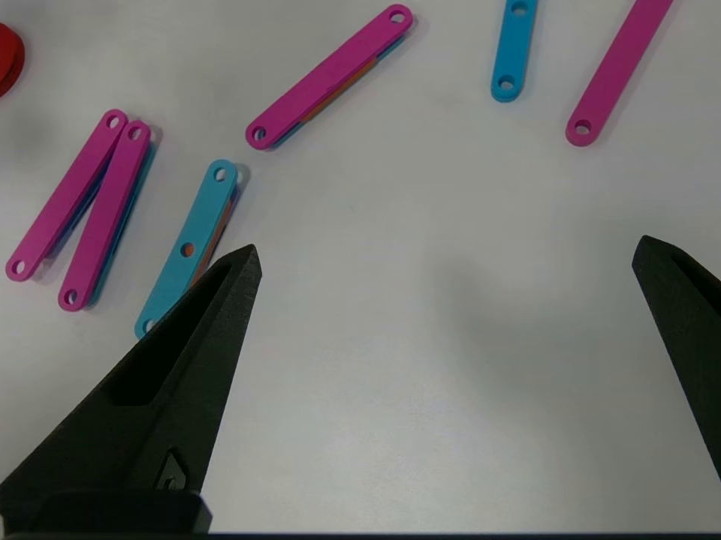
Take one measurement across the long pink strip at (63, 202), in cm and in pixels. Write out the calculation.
Real span ≈ 12.9 cm
Edges: (13, 280), (123, 112)
Apparent span = √((123 − 13)² + (280 − 112)²) = 201 px
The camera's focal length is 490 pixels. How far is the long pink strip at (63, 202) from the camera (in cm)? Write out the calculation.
Distance from the camera = focal length × real span ÷ apparent span = 490 × 12.9 ÷ 201 = 31.4 cm
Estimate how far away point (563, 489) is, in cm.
23.7
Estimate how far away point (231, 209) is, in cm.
30.5
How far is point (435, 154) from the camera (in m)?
0.29
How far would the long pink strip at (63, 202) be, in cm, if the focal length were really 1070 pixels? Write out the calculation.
Distance from the camera = focal length × real span ÷ apparent span = 1070 × 12.9 ÷ 201 = 68.7 cm
